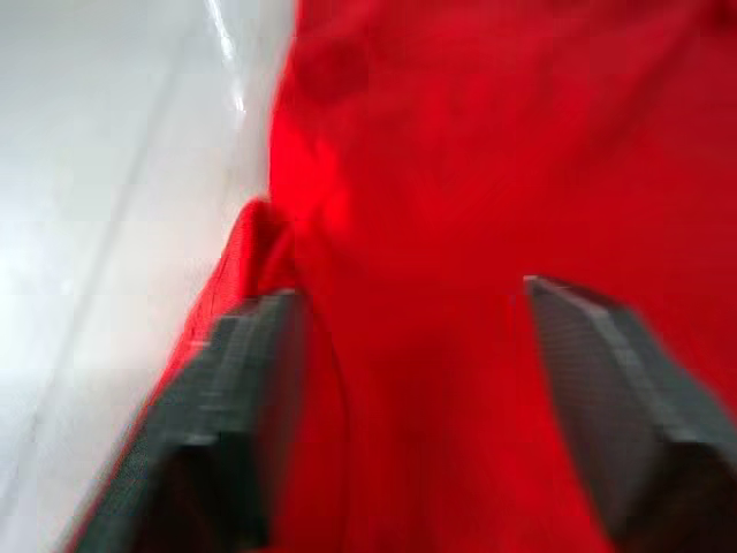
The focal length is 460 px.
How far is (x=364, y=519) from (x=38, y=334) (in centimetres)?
11.1

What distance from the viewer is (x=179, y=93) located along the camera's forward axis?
192mm

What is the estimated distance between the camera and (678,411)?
0.059m

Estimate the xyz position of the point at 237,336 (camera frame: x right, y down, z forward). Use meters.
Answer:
(-0.021, 0.010, 0.072)

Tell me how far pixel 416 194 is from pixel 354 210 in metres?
0.025

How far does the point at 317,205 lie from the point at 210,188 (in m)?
0.042

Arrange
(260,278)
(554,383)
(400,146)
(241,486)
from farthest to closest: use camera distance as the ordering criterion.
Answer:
(400,146), (260,278), (554,383), (241,486)

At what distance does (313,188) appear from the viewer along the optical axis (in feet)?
0.518

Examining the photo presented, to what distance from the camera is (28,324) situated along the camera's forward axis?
0.445ft

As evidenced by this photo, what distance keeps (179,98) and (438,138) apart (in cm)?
11.1

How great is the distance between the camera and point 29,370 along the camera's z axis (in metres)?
0.128

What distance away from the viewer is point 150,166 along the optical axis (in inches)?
6.71

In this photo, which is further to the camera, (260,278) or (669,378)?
(260,278)

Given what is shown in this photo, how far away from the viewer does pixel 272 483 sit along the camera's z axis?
0.226 ft

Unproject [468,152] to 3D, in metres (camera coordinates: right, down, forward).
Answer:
(0.039, -0.048, 0.177)

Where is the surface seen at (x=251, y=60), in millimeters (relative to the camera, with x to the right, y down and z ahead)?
(-53, -97, 202)

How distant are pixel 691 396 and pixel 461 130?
144mm

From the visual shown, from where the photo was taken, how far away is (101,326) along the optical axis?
134 millimetres

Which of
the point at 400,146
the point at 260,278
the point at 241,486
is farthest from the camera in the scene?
the point at 400,146

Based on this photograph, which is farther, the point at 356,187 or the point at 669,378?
the point at 356,187

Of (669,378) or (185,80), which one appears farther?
(185,80)

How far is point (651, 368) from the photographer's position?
6.5 centimetres
